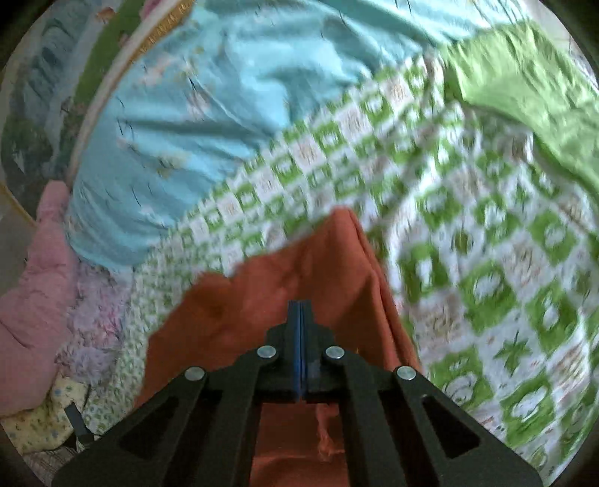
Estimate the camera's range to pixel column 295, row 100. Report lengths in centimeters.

Its depth is about 29.6 centimeters.

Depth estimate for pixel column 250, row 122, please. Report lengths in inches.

That's 12.2 inches.

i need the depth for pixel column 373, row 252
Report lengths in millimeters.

Roughly 195 millimeters from the viewpoint.

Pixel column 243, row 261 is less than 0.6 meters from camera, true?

Yep.

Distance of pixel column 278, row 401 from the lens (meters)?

Depth: 0.066 meters.

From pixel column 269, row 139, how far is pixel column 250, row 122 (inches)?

Close to 1.7 inches.

